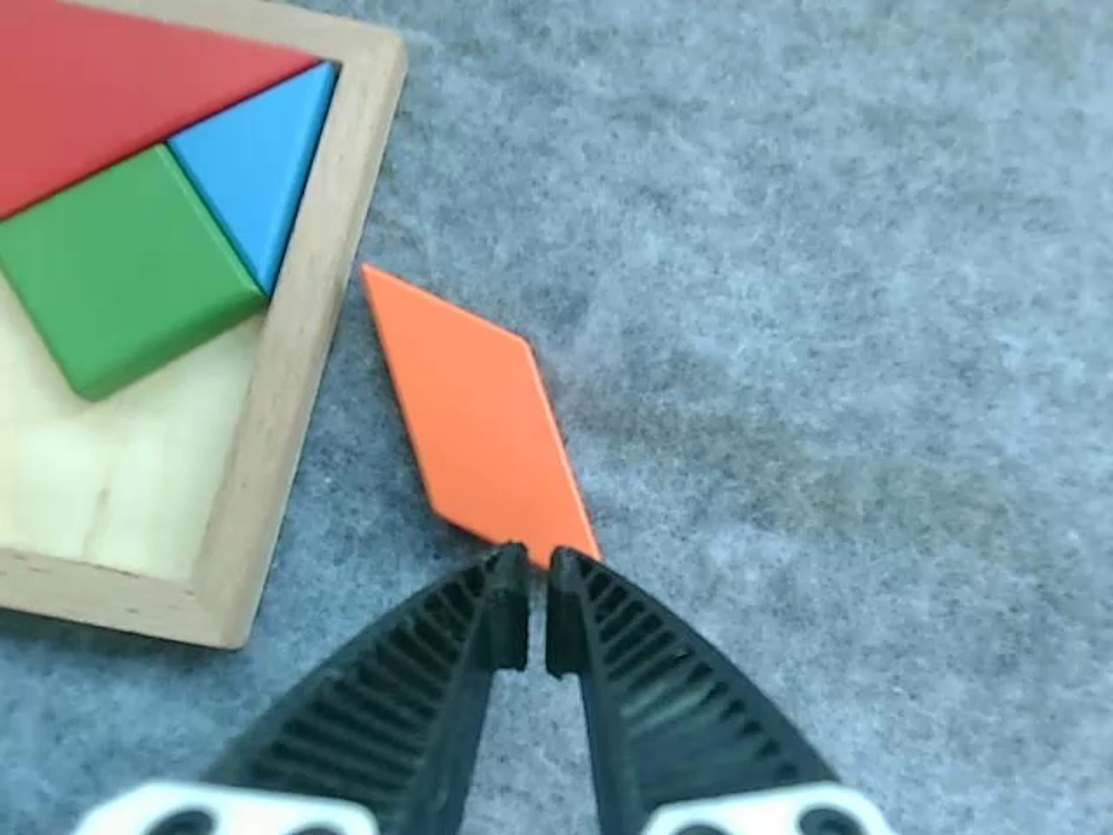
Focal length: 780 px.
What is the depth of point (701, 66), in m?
0.172
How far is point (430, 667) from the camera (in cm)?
9.8
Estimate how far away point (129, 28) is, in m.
0.151
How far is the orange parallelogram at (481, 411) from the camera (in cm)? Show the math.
Real size ~ 2.5 cm
Endpoints: (410, 435), (545, 390)
Size in the image = sqrt((545 - 410)**2 + (435 - 390)**2) = 142 px
Distance = focal length * real size / size in the image = 780 * 2.5 / 142 = 13.7 cm
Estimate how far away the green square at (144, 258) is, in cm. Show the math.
Real size ~ 3.5 cm
Endpoints: (33, 321), (212, 221)
Size in the image = sqrt((212 - 33)**2 + (321 - 221)**2) = 205 px
Distance = focal length * real size / size in the image = 780 * 3.5 / 205 = 13.3 cm
